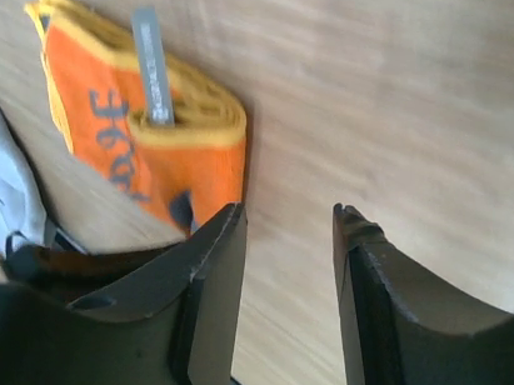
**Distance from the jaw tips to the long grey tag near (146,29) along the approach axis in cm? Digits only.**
10.3

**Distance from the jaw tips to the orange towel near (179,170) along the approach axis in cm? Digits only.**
7.7

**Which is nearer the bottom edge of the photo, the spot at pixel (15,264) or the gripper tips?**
the spot at pixel (15,264)

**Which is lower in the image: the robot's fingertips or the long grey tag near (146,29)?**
the robot's fingertips

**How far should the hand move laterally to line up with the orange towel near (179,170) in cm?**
left: 6.0

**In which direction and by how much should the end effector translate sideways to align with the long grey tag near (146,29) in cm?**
left: 6.6

